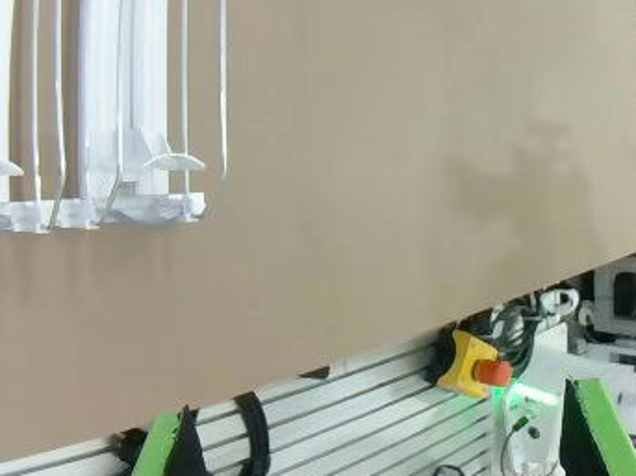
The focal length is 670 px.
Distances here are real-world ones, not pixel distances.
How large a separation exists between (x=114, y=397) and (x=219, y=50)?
0.885 ft

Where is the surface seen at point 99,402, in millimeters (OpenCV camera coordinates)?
(-156, 117, 450)

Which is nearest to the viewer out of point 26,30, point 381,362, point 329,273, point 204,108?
point 26,30

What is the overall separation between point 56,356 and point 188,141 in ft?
0.597

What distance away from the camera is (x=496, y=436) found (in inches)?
40.91

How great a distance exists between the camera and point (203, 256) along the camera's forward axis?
502 mm

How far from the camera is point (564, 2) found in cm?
85.9

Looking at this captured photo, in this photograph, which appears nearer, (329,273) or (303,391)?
(329,273)

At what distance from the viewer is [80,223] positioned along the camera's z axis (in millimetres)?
427

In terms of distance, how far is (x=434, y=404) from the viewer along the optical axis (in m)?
0.930

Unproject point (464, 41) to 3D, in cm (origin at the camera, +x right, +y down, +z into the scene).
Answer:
(16.0, -21.7, 70.3)

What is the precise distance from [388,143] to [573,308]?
2.246ft

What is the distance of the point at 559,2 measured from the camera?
0.849m

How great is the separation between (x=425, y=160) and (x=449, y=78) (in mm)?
98

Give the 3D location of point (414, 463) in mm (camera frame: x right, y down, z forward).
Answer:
(134, 322, 909)

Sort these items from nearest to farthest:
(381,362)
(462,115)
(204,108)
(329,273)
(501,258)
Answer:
(204,108) → (329,273) → (462,115) → (501,258) → (381,362)

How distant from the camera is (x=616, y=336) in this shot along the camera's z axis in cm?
296.1

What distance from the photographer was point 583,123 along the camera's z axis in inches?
35.55

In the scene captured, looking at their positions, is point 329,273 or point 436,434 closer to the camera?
point 329,273

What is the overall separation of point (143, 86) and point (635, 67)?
90.2cm

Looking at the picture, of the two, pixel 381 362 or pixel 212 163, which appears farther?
pixel 381 362

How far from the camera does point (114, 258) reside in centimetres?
45.3

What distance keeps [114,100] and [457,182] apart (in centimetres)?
39.7
